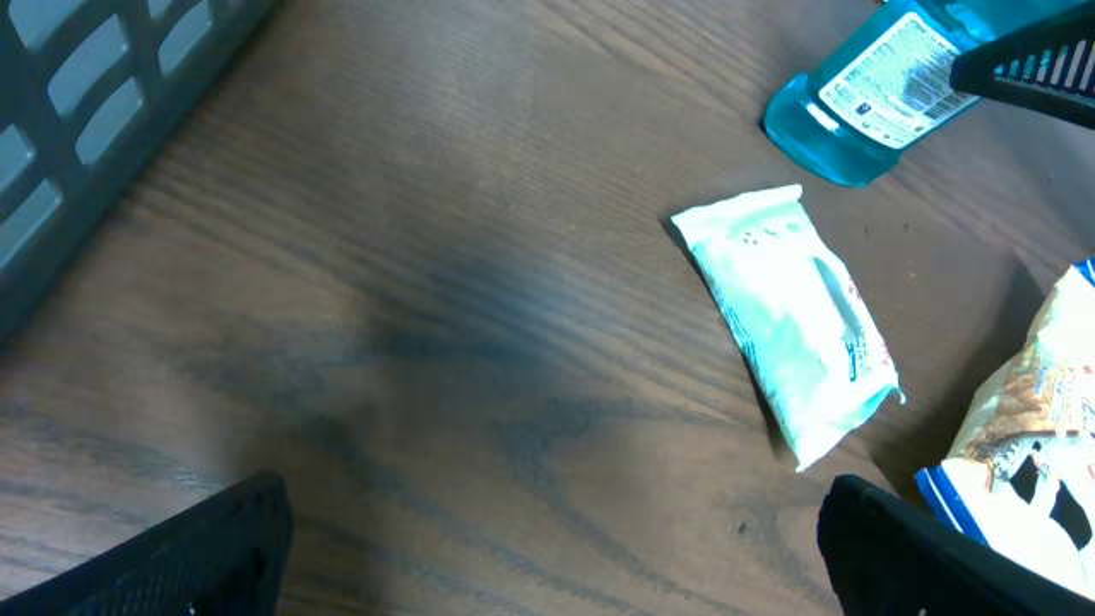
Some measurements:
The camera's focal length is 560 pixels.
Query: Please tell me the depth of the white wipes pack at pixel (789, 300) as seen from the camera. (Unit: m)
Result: 0.238 m.
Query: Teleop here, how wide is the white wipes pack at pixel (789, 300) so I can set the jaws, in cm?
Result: 5.7 cm.
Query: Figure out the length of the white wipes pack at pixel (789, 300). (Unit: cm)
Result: 11.5 cm.
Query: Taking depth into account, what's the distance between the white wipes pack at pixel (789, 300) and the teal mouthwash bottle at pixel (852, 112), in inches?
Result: 4.8 in.
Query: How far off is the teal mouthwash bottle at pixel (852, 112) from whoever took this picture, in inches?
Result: 11.2 in.
